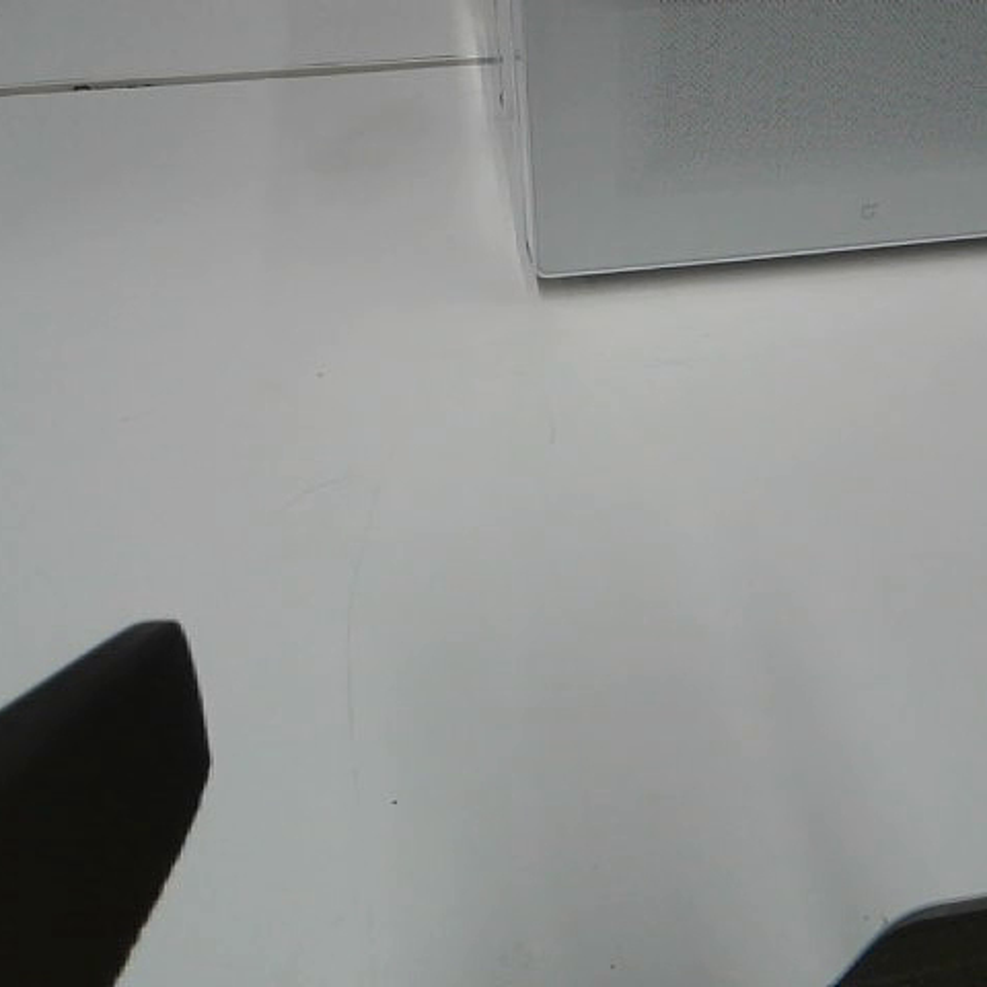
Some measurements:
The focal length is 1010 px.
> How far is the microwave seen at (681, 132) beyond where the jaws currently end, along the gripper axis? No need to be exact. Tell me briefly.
390 mm ahead.
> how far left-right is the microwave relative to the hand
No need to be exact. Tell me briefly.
Probably 40 mm right.
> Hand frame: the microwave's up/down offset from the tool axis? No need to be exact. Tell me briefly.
Moving 42 mm up aligns it.
